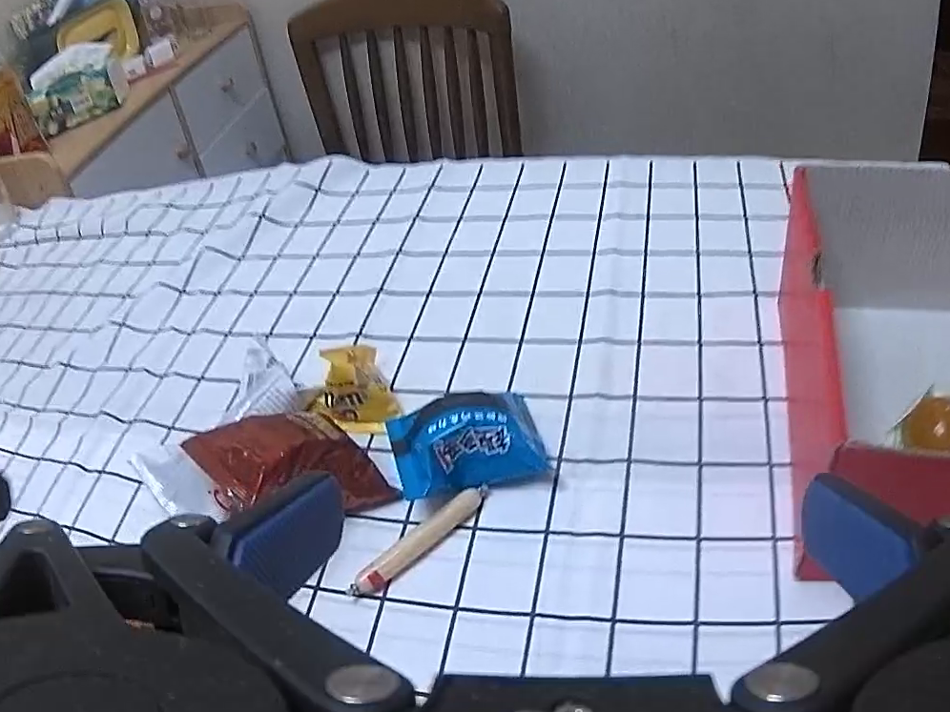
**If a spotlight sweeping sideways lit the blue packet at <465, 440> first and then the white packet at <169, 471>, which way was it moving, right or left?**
Left

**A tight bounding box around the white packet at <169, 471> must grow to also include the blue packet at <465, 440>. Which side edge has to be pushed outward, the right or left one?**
Right

